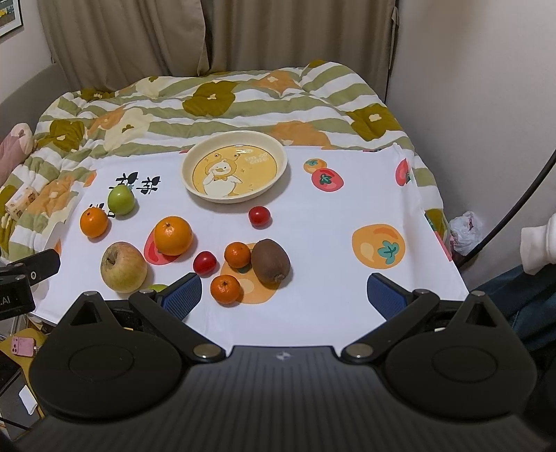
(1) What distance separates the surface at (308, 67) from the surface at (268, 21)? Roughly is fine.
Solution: approximately 36 cm
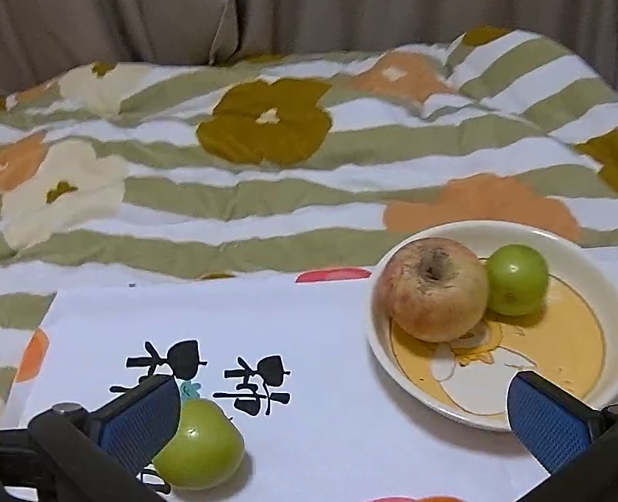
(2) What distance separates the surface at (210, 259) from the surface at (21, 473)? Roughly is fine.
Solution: approximately 71 cm
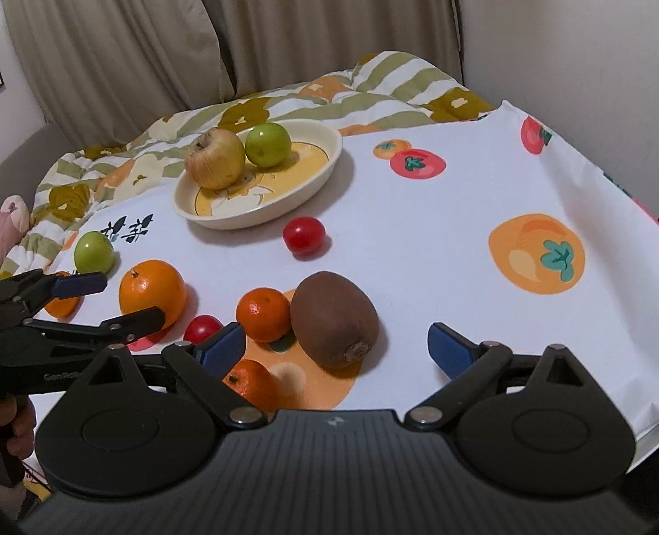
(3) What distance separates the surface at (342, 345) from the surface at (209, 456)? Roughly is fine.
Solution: approximately 11 cm
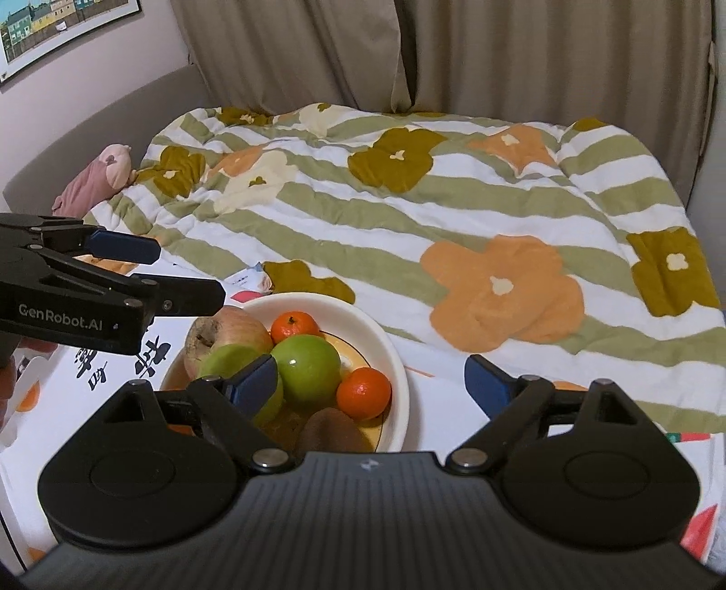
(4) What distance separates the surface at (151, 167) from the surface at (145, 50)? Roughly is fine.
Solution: approximately 69 cm
